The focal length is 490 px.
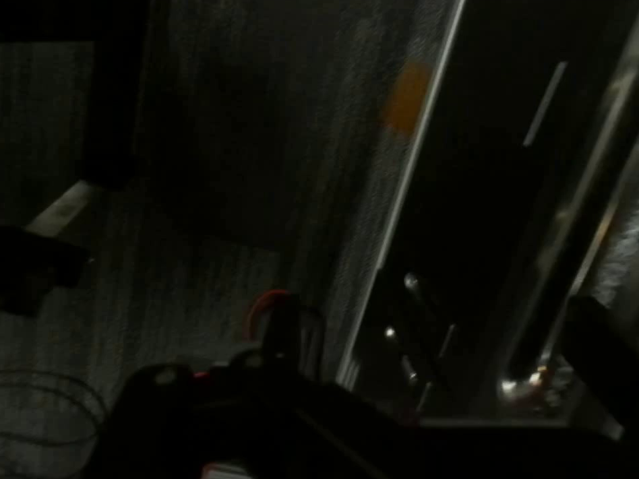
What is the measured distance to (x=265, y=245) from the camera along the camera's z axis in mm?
1136

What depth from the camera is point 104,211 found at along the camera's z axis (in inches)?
41.60

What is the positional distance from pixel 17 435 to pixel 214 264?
0.662m

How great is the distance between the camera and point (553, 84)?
21.30 inches

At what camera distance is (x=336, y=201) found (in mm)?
1118

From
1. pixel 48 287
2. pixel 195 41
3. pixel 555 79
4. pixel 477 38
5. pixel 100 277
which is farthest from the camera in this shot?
pixel 100 277

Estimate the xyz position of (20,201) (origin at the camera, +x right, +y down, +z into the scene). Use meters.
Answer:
(-0.601, -0.077, 1.026)

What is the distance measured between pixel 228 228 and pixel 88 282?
0.328 metres

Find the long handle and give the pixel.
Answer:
[588, 234]

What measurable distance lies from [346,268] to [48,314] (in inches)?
26.60

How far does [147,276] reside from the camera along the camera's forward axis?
1124 mm

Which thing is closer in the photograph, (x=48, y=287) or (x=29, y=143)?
(x=48, y=287)

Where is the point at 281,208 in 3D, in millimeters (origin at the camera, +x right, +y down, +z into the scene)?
(-84, -69, 1107)

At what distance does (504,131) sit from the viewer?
0.618m

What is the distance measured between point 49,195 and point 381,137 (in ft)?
2.285

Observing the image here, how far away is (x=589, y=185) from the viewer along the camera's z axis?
1.510 ft

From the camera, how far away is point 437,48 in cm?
102.2

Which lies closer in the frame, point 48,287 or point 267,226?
point 48,287
